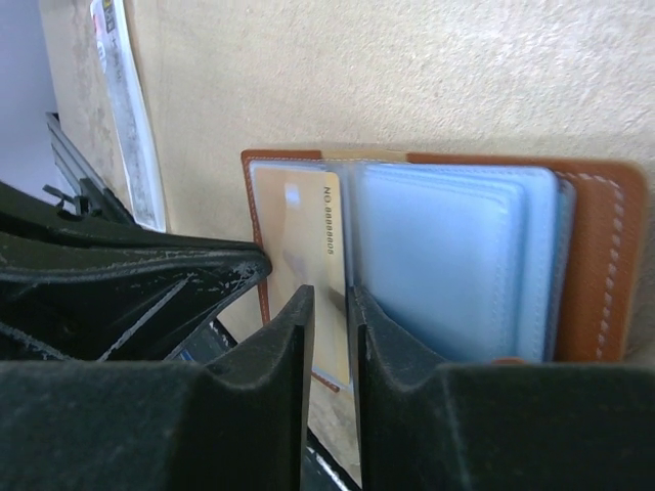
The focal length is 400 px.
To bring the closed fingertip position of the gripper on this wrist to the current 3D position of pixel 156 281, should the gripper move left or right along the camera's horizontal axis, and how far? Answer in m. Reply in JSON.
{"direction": "left", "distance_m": 0.070}

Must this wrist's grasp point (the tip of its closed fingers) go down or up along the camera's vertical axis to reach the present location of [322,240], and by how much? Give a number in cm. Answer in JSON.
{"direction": "up", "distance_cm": 2.0}

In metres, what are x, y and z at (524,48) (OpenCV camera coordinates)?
(0.044, -0.047, 0.091)

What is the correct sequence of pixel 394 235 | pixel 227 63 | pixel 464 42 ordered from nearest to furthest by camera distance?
pixel 464 42 < pixel 394 235 < pixel 227 63

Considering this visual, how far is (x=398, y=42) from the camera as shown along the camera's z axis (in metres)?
0.12

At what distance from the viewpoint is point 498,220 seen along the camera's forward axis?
0.10m

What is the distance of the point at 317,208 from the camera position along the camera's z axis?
0.15m

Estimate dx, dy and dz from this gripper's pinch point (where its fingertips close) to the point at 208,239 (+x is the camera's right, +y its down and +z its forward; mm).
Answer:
(-54, -21, 27)

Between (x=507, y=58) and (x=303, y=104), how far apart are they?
0.08 metres

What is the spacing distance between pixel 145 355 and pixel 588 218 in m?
0.17

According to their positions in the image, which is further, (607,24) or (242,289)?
(242,289)

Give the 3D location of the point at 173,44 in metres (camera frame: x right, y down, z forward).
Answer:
(-0.092, -0.118, 0.228)

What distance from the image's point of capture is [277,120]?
0.17 m

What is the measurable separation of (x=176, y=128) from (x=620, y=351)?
0.25m

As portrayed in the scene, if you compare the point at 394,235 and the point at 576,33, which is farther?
the point at 394,235

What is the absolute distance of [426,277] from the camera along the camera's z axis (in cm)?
12.0

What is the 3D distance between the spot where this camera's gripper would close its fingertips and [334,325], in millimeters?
21

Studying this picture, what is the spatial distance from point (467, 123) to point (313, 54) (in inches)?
2.68

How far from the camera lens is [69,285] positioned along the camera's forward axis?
143 millimetres

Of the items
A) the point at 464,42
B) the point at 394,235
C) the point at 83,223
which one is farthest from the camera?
the point at 83,223

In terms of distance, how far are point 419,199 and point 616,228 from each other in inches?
1.91

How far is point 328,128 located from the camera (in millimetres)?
147

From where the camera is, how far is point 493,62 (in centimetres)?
9.7

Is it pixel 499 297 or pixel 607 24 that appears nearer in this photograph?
pixel 607 24

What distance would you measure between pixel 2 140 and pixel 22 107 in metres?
0.05

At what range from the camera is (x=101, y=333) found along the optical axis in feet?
0.53

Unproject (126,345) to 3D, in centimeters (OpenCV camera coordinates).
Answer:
(-8.6, 3.9, 16.5)
